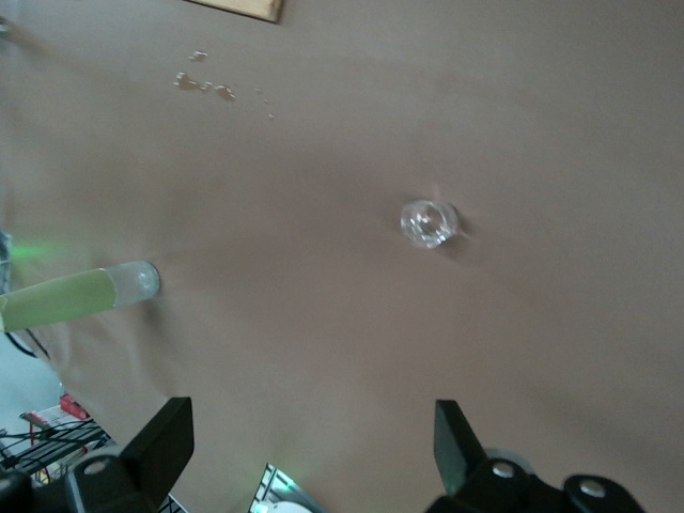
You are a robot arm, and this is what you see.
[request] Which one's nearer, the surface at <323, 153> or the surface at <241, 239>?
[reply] surface at <323, 153>
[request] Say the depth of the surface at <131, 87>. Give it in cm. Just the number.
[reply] 68.9
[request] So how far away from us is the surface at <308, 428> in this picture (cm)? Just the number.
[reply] 63.2
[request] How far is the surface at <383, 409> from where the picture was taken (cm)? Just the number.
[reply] 56.0
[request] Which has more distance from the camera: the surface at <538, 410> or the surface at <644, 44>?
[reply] surface at <538, 410>
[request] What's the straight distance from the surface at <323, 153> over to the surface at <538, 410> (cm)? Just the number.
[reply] 40.0
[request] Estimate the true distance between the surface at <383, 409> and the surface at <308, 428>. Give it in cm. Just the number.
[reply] 14.0
